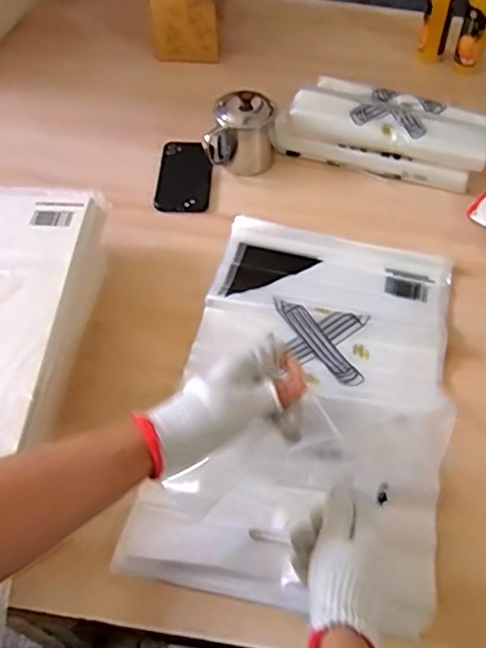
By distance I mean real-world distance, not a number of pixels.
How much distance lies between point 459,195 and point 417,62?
357 millimetres

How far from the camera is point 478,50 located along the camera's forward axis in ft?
3.272

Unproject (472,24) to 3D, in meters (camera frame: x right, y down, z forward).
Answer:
(0.387, -0.506, 0.969)

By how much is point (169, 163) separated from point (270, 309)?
315mm

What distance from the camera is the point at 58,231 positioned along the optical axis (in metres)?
0.701

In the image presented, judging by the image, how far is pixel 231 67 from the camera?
1036 mm

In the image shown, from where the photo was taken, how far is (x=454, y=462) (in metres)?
0.621

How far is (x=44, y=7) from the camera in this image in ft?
3.729

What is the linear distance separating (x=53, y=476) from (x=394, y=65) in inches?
37.59

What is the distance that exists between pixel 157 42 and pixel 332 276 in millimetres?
526

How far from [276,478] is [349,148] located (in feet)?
1.684

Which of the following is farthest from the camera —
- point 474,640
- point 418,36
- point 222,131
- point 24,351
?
point 418,36

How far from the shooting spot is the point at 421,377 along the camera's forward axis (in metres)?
0.672

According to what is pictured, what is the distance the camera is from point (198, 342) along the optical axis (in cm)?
71.4

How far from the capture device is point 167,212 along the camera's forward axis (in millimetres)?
850

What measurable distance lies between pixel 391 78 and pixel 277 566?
0.859 meters

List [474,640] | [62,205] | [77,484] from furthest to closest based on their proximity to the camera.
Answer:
[62,205]
[474,640]
[77,484]

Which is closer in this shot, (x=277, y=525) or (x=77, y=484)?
(x=77, y=484)

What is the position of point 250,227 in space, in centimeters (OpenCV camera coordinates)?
(1.2, -13.0, 80.6)

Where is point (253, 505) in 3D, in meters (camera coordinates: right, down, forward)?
(0.012, 0.172, 0.581)

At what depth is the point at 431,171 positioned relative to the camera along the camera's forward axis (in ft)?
2.781

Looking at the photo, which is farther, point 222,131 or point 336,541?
point 222,131

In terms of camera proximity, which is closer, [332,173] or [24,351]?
[24,351]
